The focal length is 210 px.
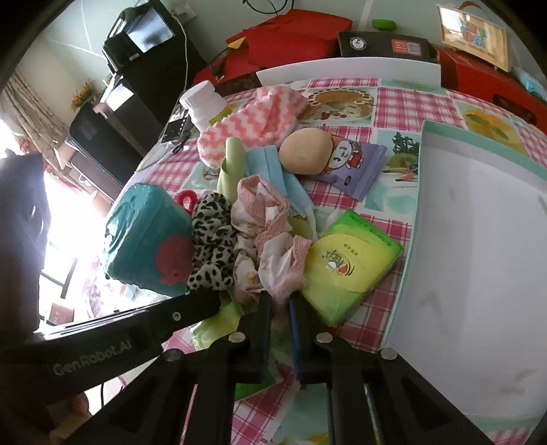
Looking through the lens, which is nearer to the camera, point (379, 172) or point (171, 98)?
point (379, 172)

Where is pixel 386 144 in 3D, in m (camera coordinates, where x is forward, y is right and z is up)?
(0.180, 0.114, 0.100)

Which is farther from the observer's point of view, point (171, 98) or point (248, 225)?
point (171, 98)

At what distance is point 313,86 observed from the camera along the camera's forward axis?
0.29 meters

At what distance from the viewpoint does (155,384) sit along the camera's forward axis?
2.01 inches

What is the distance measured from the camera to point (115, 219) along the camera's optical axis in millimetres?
133

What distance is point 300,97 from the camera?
0.23m

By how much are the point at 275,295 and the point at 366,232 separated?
66mm

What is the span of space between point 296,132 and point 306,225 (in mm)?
91

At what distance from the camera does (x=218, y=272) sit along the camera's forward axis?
13.3 centimetres

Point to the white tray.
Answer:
(478, 240)

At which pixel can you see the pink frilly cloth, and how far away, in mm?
(270,236), 133 mm

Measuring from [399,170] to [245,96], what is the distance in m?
0.37

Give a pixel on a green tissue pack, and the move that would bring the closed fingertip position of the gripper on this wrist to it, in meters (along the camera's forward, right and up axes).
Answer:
[348, 263], offset (-0.012, 0.040, 0.024)

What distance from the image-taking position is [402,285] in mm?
96

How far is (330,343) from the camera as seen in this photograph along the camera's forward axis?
73mm

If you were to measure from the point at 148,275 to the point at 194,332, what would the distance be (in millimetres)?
55

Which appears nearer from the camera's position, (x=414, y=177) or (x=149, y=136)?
(x=414, y=177)

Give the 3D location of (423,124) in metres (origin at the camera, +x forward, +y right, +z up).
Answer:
(0.135, 0.133, 0.107)

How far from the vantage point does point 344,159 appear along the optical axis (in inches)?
6.47
